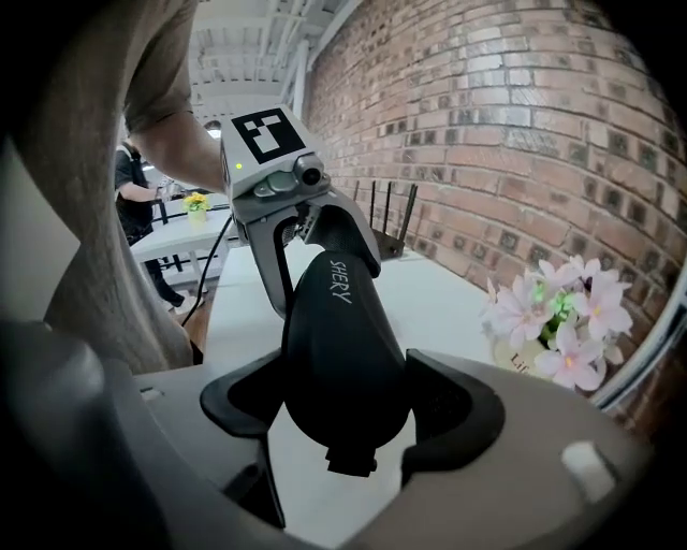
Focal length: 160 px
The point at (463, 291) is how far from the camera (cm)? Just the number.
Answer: 35.4
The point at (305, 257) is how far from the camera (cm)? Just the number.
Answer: 46.5
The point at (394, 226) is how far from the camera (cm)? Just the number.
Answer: 62.7
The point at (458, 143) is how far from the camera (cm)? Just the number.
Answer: 32.5
